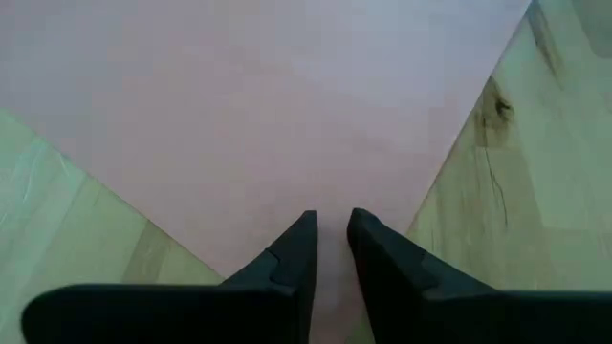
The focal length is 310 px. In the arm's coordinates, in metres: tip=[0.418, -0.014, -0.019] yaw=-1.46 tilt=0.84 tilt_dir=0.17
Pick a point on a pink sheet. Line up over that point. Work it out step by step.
Pink sheet: at (251, 111)
Spot straight below the gripper: (337, 228)
Gap right in the image ≈ -0.031 m
Gap up in the image ≈ 0.042 m
Image right, in the arm's axes = (cos(yaw), sin(yaw)) = (cos(-1.46), sin(-1.46)) = (0.111, -0.994)
Image up, in the arm's axes = (-sin(yaw), cos(yaw)) = (0.994, 0.111)
Move = gap right × image right + gap up × image up = -0.031 × (0.111, -0.994) + 0.042 × (0.994, 0.111) = (0.038, 0.035) m
New position = tip + move = (0.418, -0.014) + (0.038, 0.035) = (0.456, 0.021) m
Length of the move = √(0.038² + 0.035²) = 0.052 m
Already lined up (within 0.02 m)? 0.052 ≥ 0.02, so no
